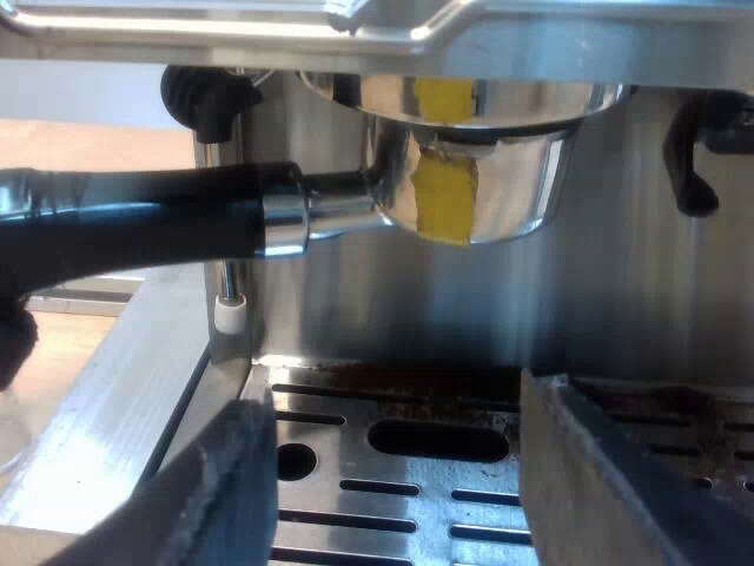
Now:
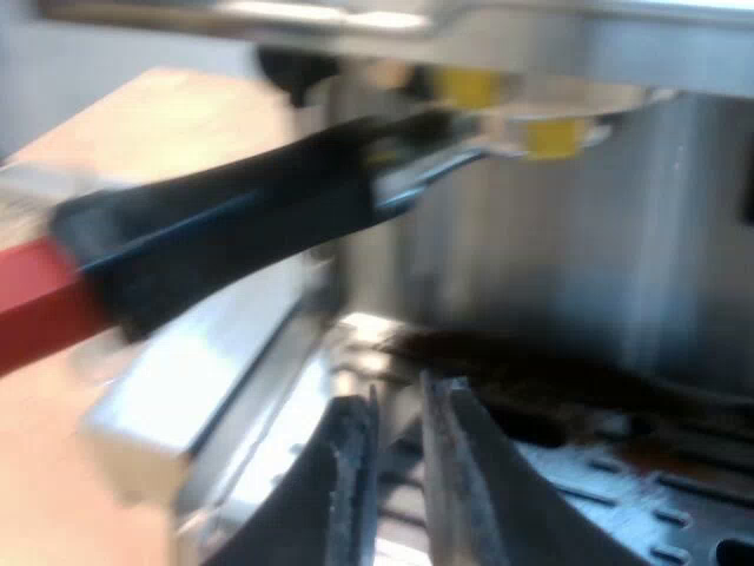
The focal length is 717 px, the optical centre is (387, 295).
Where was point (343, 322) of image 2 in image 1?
[258, 364]
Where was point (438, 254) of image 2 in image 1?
[357, 284]
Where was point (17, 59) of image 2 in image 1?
out of view
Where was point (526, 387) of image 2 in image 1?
[456, 405]
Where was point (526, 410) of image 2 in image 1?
[462, 428]
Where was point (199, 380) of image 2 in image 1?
[111, 449]
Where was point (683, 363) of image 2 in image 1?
[594, 362]
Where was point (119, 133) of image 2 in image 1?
out of view
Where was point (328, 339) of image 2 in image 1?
[246, 385]
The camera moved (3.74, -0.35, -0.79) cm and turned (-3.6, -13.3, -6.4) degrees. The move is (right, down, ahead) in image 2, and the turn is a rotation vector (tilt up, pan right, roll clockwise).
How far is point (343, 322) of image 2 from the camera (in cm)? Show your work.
Match in image 1: (258, 364)
Lens distortion: small
Without the rotation = (258, 364) rotated by (3.6, 13.3, 6.4) degrees = (421, 313)
Parallax in x = 421 - 343 = 78 px
Pixels from centre = 421 - 387 = 34 px
Depth = (focal length * move right - pixels from centre * move ahead) / parallax = (717 * 3.74 - 34 * (-0.79)) / 78 = (2681.58 - (-26.86)) / 78 = 2708.44 / 78 = 34.7 cm
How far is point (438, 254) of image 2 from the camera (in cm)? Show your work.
Match in image 1: (357, 284)
Lens distortion: small
Without the rotation = (357, 284) rotated by (3.6, 13.3, 6.4) degrees = (529, 244)
Parallax in x = 529 - 438 = 91 px
Pixels from centre = 529 - 387 = 142 px
Depth = (focal length * move right - pixels from centre * move ahead) / parallax = (717 * 3.74 - 142 * (-0.79)) / 91 = (2681.58 - (-112.18)) / 91 = 2793.76 / 91 = 30.7 cm
